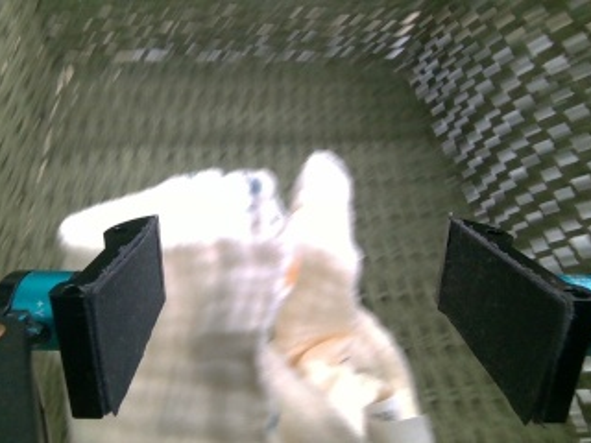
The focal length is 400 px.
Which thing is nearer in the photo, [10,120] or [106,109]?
[10,120]

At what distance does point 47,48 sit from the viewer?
0.24 meters

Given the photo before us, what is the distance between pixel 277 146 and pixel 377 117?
0.246 ft

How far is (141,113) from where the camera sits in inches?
9.84

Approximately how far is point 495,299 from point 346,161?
0.573 ft

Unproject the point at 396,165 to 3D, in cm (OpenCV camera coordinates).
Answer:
(6.2, -3.5, 25.6)

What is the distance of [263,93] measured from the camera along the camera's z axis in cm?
27.4

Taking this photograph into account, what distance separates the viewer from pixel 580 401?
0.18 metres

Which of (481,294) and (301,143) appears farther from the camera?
(301,143)

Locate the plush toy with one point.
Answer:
(277, 305)

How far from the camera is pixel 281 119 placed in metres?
0.26

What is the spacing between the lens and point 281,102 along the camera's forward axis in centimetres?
27.1

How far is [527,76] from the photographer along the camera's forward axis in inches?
7.88

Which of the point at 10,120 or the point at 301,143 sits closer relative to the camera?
the point at 10,120

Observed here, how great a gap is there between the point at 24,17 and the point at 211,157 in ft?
0.41

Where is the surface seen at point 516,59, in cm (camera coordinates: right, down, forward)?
(10.8, -8.0, 20.6)

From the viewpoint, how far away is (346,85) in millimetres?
289

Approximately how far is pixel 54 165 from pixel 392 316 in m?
0.20
